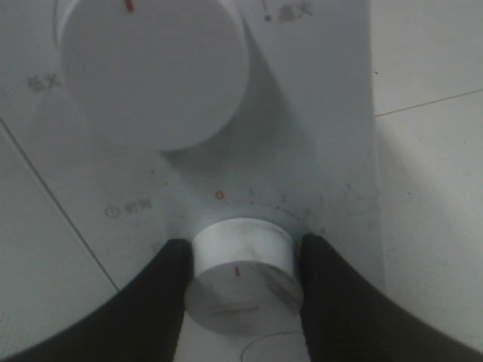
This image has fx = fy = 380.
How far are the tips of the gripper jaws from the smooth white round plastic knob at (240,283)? Around 1.3cm
